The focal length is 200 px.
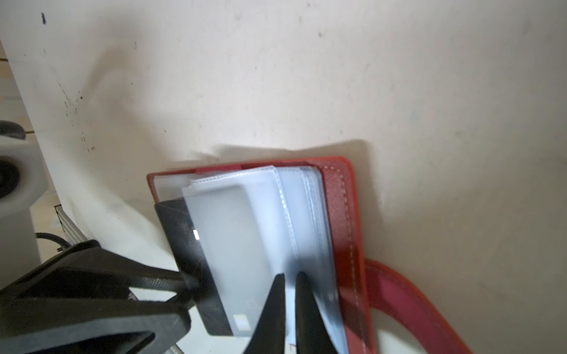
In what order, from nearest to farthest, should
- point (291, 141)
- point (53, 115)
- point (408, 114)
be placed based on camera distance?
point (408, 114)
point (291, 141)
point (53, 115)

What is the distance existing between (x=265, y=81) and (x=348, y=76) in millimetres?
32

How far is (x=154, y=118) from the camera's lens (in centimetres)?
12.4

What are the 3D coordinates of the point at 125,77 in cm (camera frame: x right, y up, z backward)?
(-10.7, 5.9, -13.0)

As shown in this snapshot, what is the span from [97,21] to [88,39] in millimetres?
23

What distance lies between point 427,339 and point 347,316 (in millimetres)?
29

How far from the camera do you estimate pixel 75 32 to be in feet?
0.505

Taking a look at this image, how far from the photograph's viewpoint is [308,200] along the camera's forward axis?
8.1cm

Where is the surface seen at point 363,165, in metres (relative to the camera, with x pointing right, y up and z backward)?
(0.026, 0.002, -0.069)

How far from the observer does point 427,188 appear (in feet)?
0.202

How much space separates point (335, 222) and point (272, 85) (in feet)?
0.183

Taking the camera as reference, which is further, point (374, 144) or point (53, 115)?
point (53, 115)

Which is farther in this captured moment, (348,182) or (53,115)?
(53,115)

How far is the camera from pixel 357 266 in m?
0.079

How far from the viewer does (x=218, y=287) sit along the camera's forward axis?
0.127 metres

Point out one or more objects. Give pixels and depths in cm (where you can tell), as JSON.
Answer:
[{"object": "black credit card", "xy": [184, 227], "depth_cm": 11.9}, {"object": "card holder", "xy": [339, 214], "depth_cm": 7.7}, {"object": "clear sleeve", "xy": [245, 239]}]

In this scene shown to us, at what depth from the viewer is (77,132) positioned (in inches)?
8.41

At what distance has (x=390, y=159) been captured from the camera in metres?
0.064
